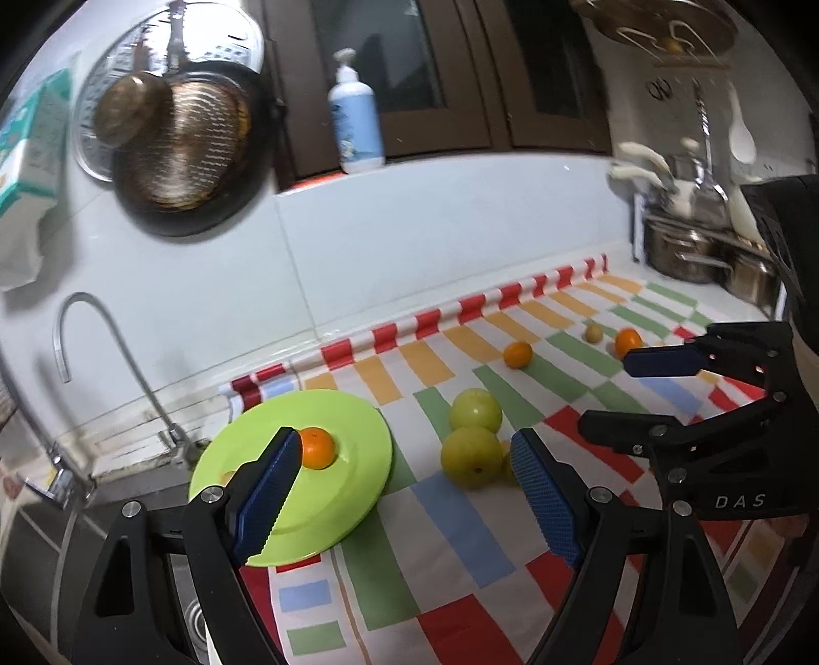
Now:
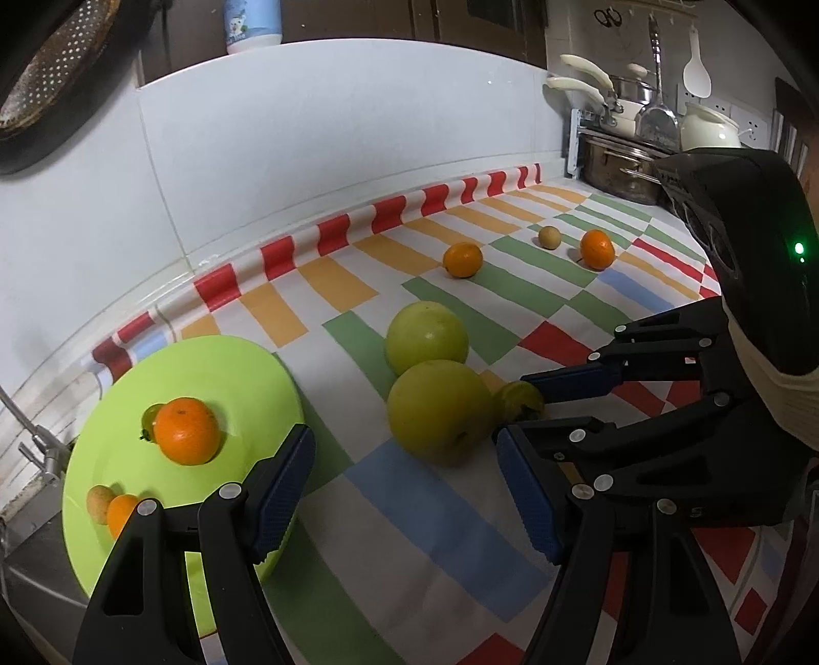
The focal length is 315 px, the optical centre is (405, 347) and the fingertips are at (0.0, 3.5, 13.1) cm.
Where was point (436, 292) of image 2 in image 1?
[495, 378]
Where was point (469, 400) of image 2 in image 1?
[480, 450]
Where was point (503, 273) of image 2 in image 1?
[548, 365]
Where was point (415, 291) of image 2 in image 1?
[481, 376]
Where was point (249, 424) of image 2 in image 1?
[355, 454]
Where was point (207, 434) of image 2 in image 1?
[328, 452]
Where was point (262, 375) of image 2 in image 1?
[369, 422]
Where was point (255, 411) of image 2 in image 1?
[361, 444]
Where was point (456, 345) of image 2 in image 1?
[491, 419]
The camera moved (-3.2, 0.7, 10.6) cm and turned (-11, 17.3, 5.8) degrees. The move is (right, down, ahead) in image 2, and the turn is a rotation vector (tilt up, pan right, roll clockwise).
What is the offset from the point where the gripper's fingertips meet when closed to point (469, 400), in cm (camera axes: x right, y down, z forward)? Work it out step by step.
Match in image 1: (480, 450)
Lens distortion: too large to triangulate
Depth ≈ 13.0 cm
Right of the camera = (x - centre x) * depth / focal length = (469 - 405) * 13.0 / 315 = 2.6 cm
Down from the camera = (y - centre y) * depth / focal length = (400 - 347) * 13.0 / 315 = 2.2 cm
From the fingertips = (right, down, depth) - fingertips = (2.6, 2.2, 13.0) - (0.0, 3.5, 13.1) = (2.6, -1.3, -0.1) cm
Would the fingertips close on that exact spot? maybe
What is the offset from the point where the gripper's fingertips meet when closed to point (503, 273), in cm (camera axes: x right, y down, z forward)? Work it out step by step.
Match in image 1: (548, 365)
Lens distortion: too large to triangulate
Depth ≈ 27.2 cm
Right of the camera ≈ 8.9 cm
Down from the camera ≈ -6.8 cm
From the fingertips = (right, down, depth) - fingertips = (8.9, -6.8, 27.2) - (0.0, 3.5, 13.1) = (8.9, -10.3, 14.1) cm
Would the fingertips close on that exact spot? no
